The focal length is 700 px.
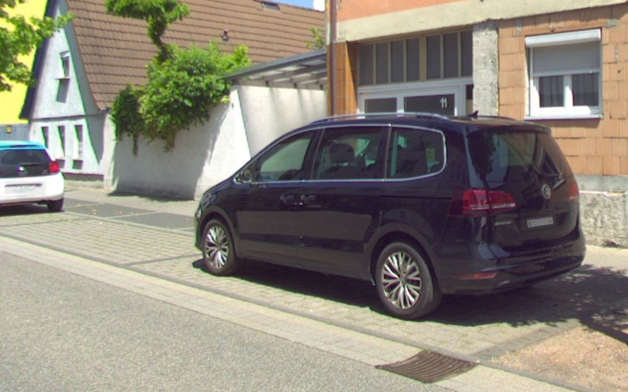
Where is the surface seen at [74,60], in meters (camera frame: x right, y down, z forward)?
(-7.14, -4.06, 22.87)

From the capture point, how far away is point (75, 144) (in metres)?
23.4

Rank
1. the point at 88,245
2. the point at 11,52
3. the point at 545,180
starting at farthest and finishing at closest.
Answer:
the point at 11,52
the point at 88,245
the point at 545,180

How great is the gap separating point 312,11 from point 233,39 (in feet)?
19.1

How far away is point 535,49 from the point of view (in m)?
9.87

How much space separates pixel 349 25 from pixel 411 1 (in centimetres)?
160

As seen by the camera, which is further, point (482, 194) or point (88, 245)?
point (88, 245)

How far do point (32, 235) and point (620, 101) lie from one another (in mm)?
9588

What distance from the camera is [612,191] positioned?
895 cm

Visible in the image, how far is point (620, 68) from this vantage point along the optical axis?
8.71 meters

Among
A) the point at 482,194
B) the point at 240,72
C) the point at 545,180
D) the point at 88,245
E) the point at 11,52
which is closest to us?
the point at 482,194

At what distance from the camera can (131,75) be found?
22.6 metres

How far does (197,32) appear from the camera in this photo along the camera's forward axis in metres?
25.2

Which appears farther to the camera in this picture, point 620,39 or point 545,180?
point 620,39

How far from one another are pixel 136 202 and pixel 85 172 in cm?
471

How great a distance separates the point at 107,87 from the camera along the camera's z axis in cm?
2189

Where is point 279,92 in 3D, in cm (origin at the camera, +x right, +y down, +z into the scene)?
(-75, -235, 1658)

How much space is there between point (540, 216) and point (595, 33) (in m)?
4.47

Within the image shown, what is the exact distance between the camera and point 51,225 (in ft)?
46.8

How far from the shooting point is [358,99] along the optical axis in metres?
13.1

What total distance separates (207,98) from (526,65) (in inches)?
331

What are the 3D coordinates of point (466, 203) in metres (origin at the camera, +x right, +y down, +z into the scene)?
(1.17, 0.06, 5.33)

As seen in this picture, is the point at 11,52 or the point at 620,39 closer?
the point at 620,39
